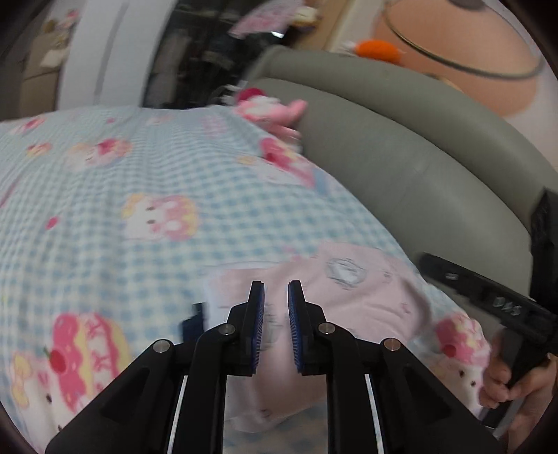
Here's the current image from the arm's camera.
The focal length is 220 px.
Depth of pixel <241, 60> minus depth of pixel <96, 195>? I need it in millimetres.
Approximately 1088 millimeters.

When you look at this picture and think about how far things are from the camera, which would you say is nearer, pixel <338, 308> or pixel <238, 357>?
Pixel <238, 357>.

Measure pixel <244, 85> to pixel <338, 308>, straight line. I need it in millimetres.
Approximately 1264 millimeters.

